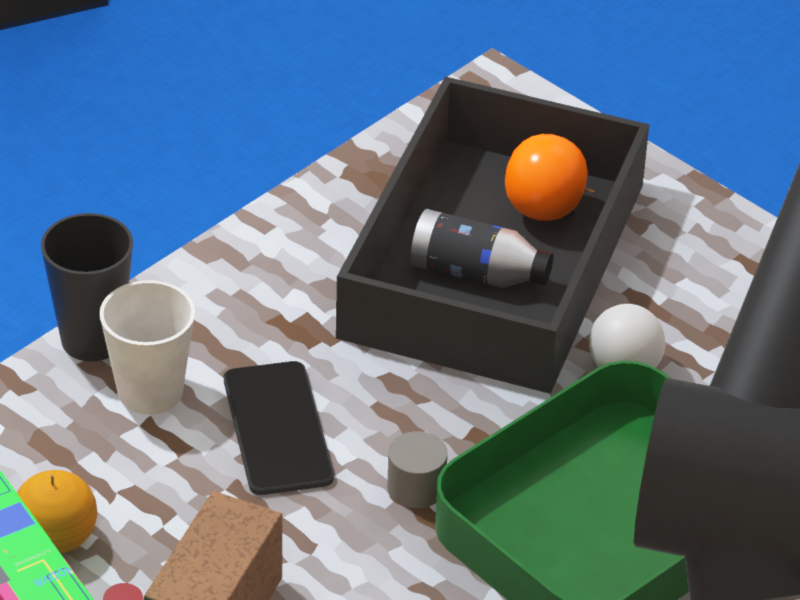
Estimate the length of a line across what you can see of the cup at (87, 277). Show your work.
Actual span ~ 13.0 cm
Edges: (87, 213), (87, 360)
Span in the image = 360 - 213 = 147 px
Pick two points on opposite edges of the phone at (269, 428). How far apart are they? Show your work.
Actual span ~ 7.2 cm
Edges: (237, 437), (318, 417)
Span in the image = sqrt((318 - 237)**2 + (437 - 417)**2) = 83 px
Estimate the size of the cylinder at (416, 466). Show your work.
Actual span ~ 6.4 cm
Edges: (415, 507), (418, 431)
Span in the image = sqrt((418 - 415)**2 + (507 - 431)**2) = 76 px
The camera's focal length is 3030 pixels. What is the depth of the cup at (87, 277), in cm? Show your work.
Distance from the camera = focal length * actual span / span in the image = 3030 * 13.0 / 147 = 268.0 cm
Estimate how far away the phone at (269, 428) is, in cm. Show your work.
Distance from the camera = focal length * actual span / span in the image = 3030 * 7.2 / 83 = 262.8 cm
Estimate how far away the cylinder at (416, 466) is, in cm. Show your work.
Distance from the camera = focal length * actual span / span in the image = 3030 * 6.4 / 76 = 255.2 cm
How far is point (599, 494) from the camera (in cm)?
255.4
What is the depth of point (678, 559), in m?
2.438
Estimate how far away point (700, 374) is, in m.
2.669
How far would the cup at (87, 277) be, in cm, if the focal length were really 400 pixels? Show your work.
Distance from the camera = focal length * actual span / span in the image = 400 * 13.0 / 147 = 35.4 cm
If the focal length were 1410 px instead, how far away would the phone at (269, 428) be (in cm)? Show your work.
Distance from the camera = focal length * actual span / span in the image = 1410 * 7.2 / 83 = 122.3 cm
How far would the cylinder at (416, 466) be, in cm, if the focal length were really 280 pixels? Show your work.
Distance from the camera = focal length * actual span / span in the image = 280 * 6.4 / 76 = 23.6 cm
